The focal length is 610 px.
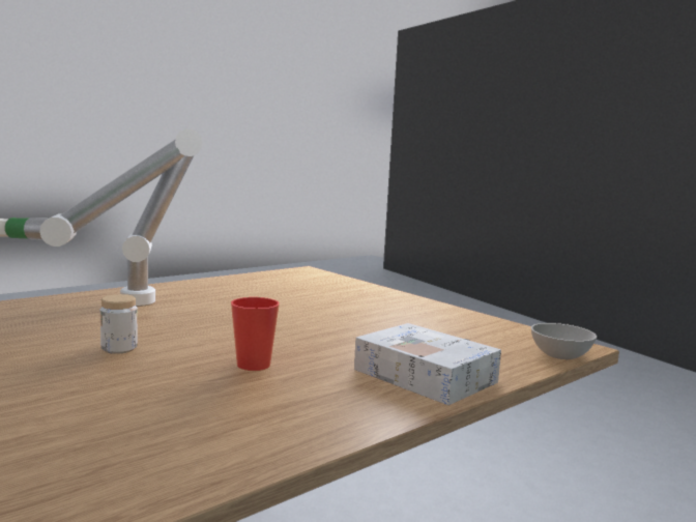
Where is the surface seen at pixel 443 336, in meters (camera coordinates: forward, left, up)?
(1.109, -0.173, -0.136)

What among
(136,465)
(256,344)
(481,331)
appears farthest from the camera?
(481,331)

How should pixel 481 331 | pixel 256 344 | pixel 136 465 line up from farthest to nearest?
pixel 481 331, pixel 256 344, pixel 136 465

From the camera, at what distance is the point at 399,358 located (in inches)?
39.73

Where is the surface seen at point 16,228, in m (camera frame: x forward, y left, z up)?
(1.277, 0.714, 0.070)

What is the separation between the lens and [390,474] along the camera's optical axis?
7.899 ft

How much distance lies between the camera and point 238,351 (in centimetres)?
104.8

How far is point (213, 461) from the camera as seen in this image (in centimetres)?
73.9

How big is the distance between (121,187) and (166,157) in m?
0.122

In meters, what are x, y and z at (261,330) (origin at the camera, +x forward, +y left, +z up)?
(1.031, 0.147, -0.119)

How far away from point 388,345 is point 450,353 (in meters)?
0.102

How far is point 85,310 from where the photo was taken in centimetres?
136.2

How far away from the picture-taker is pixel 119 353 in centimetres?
109.2

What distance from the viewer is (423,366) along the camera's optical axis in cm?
97.7

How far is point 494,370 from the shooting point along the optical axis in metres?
1.043

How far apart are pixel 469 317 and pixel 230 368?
66.1cm

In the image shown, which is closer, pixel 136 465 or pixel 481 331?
pixel 136 465

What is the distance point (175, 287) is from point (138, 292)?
22.0cm

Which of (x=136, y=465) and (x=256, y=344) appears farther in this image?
(x=256, y=344)

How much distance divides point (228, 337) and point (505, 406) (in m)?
0.552

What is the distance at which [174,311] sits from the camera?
139.5cm

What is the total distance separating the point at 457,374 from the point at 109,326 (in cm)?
61.4
